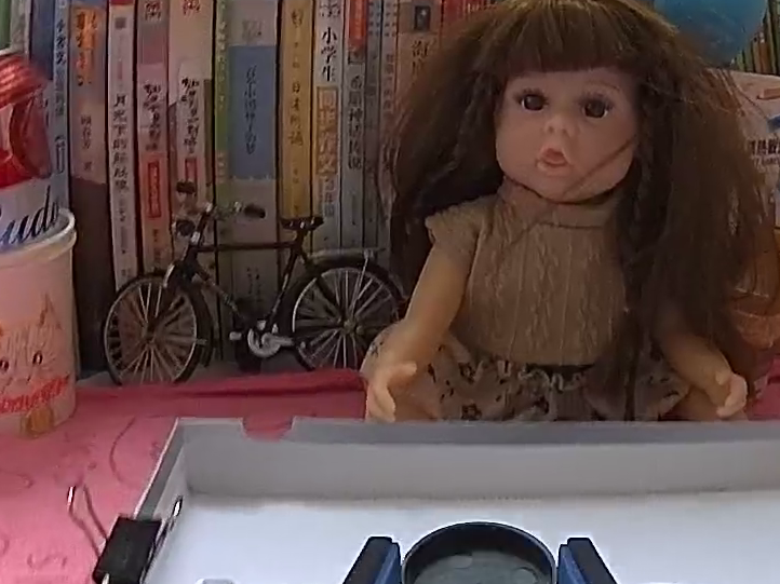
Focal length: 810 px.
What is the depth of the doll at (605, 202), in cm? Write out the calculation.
True size ≈ 18.8 cm
Edge pixels: (392, 202), (768, 202)
Apparent size = 768 - 392 = 376 px
Depth = focal length × true size / apparent size = 810 × 18.8 / 376 = 40.5 cm
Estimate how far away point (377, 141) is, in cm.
44.1
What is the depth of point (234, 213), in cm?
43.8
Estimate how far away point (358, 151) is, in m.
0.44
